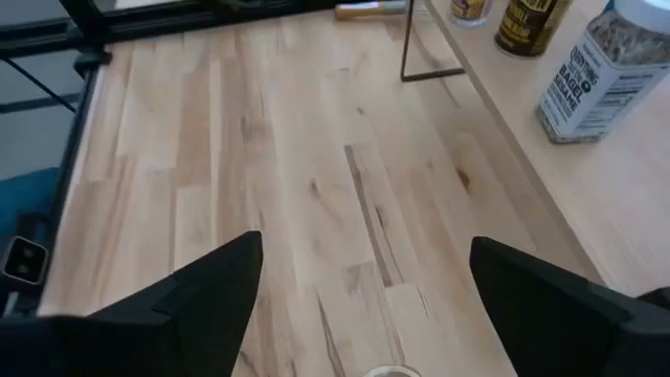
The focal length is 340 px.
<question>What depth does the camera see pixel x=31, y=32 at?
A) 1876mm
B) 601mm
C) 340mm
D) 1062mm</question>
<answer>B)</answer>
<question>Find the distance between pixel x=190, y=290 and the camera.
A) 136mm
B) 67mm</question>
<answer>B)</answer>
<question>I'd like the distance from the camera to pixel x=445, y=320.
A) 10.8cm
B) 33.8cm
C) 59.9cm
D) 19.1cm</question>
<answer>B)</answer>
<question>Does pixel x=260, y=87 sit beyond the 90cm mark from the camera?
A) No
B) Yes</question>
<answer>A)</answer>
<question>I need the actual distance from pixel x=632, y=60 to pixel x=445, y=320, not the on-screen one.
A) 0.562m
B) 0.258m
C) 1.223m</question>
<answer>B)</answer>
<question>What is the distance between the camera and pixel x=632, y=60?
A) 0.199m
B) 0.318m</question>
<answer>A)</answer>
